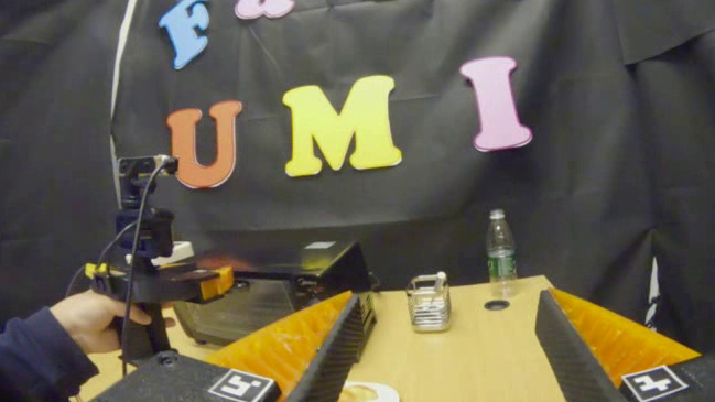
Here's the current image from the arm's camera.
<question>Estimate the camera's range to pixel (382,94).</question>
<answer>~39.8 in</answer>
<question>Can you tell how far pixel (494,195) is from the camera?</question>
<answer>~37.0 in</answer>
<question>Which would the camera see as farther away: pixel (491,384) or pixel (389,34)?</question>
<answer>pixel (389,34)</answer>
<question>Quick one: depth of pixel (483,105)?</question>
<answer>~36.4 in</answer>
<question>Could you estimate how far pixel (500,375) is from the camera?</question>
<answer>~17.8 in</answer>
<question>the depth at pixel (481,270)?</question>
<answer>~37.5 in</answer>
